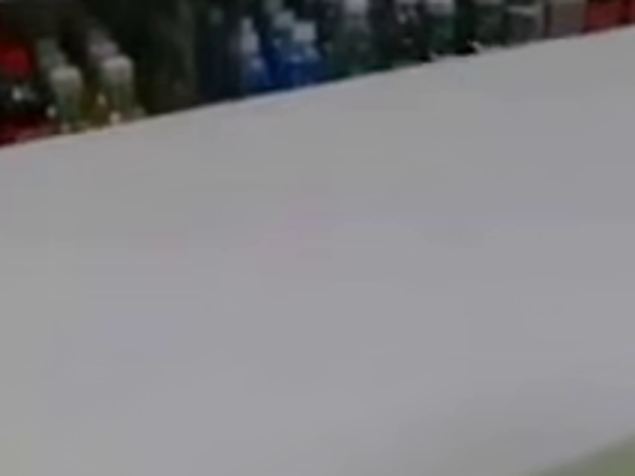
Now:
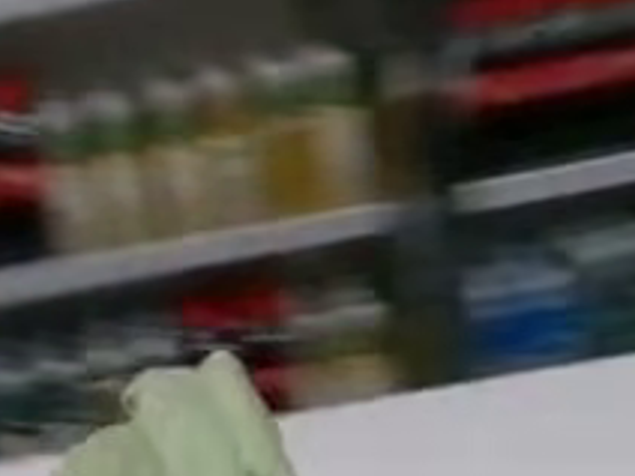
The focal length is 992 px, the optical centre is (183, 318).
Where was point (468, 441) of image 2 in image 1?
[298, 149]
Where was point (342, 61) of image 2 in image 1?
out of view
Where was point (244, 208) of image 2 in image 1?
out of view
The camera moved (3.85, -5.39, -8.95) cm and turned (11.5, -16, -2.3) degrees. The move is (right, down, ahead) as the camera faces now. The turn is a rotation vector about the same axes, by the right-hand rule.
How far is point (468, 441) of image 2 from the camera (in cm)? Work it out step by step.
In image 1: (298, 149)
Lens distortion: small
Without the rotation = (298, 149) rotated by (-11.5, 16, 2.3) degrees = (596, 357)
Shift in x = 596 - 468 = 128 px
Pixels from centre = 596 - 183 = 413 px
Depth = (focal length * move right - pixels from centre * move ahead) / shift = (992 * 3.85 - 413 * (-8.95)) / 128 = (3819.2 - (-3696.35)) / 128 = 7515.55 / 128 = 58.7 cm
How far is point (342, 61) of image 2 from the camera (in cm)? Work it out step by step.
In image 1: out of view, so can't triangulate
Depth by eye: about 131.3 cm
